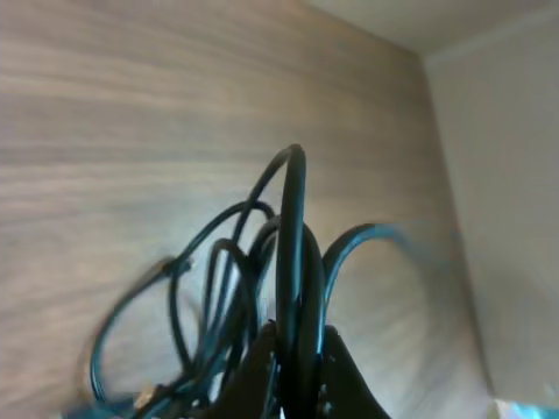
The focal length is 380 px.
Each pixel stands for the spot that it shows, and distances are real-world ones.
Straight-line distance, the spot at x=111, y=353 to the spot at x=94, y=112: 7.5 inches.
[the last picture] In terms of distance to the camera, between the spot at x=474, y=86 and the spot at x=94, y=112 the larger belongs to the spot at x=474, y=86.
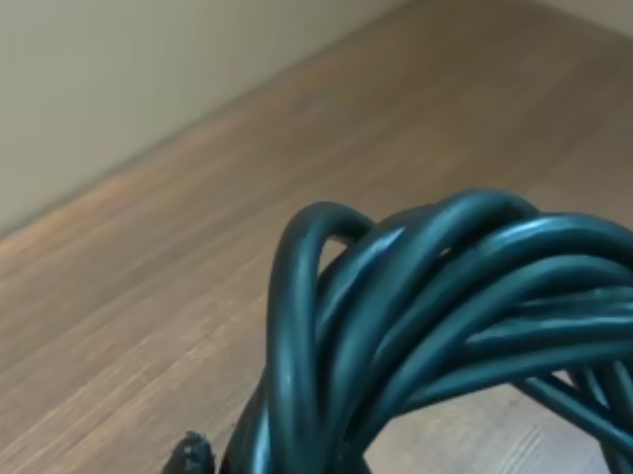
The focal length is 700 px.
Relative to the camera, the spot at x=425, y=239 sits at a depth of 4.1 inches.
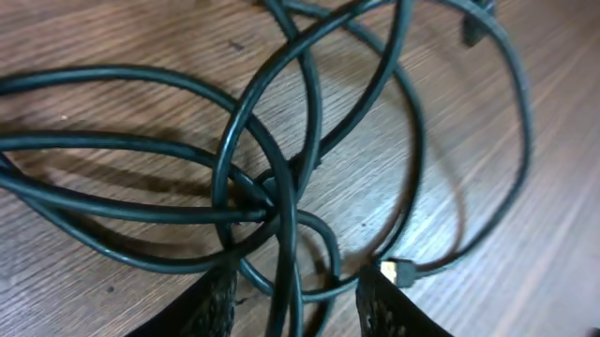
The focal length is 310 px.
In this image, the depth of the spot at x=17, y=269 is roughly 3.9 inches.
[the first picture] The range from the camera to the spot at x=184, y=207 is 14.0 inches.
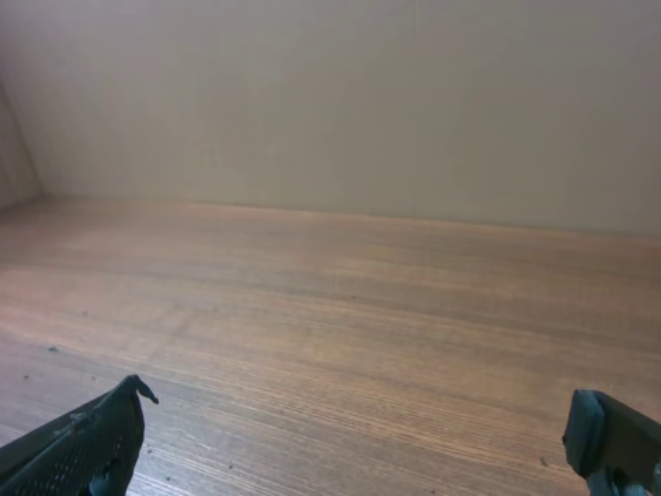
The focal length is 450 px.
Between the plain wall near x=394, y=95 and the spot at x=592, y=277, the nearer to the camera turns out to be the spot at x=592, y=277.
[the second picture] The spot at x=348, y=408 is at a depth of 3.7 inches.
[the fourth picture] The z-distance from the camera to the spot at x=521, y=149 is 21.5 inches.
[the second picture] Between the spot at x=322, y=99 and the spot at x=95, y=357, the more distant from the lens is the spot at x=322, y=99.
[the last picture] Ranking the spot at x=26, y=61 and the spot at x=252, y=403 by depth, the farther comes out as the spot at x=26, y=61.
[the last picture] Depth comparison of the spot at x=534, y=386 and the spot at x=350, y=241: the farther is the spot at x=350, y=241.
